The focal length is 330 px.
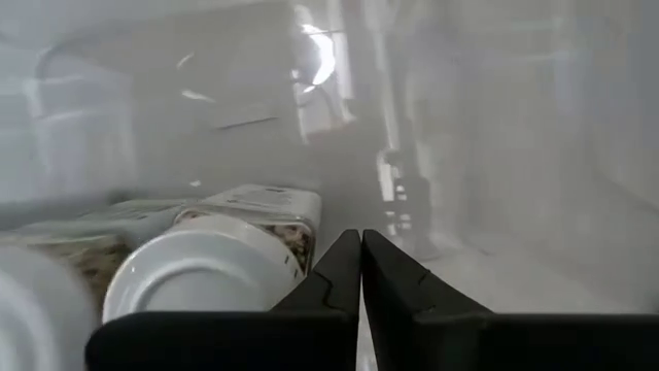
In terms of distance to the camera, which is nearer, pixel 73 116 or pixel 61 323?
pixel 61 323

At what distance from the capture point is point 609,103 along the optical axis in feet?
0.582

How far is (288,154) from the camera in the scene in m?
0.178

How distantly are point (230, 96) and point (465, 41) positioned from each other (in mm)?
127

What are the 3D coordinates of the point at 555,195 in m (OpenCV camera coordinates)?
(0.123, 0.004, 0.182)

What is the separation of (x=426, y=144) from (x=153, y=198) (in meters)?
0.150

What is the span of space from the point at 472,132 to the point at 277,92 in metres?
0.106

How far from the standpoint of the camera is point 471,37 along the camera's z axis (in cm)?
17.3

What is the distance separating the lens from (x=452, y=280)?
18.7cm

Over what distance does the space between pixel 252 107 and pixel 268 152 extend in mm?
24

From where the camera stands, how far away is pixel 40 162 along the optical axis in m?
0.177

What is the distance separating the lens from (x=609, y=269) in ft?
0.614

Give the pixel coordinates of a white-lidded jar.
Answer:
(279,221)

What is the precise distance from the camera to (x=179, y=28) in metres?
0.171

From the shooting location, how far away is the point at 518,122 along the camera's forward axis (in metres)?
0.178

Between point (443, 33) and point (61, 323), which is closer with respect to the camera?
point (61, 323)

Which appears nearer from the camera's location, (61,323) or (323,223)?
(61,323)

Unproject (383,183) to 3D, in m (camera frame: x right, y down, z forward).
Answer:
(0.028, -0.002, 0.181)
